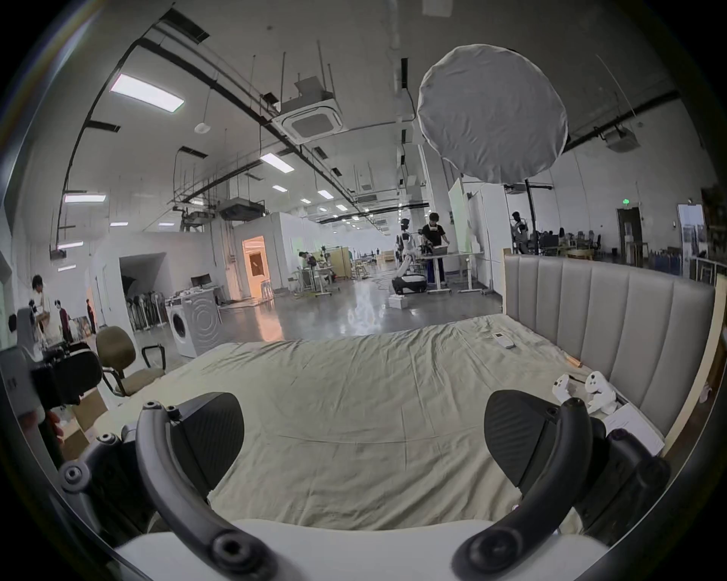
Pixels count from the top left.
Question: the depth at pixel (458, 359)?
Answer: 76.9 centimeters.

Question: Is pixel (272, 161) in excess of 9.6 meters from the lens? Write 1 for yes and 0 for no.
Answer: 0

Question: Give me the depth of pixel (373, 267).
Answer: 748.8 centimeters.

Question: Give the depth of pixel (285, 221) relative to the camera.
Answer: 718.9 centimeters.

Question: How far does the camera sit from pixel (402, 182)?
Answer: 745.0 centimeters.

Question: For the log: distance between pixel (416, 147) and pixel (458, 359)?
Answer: 749.0 centimeters.

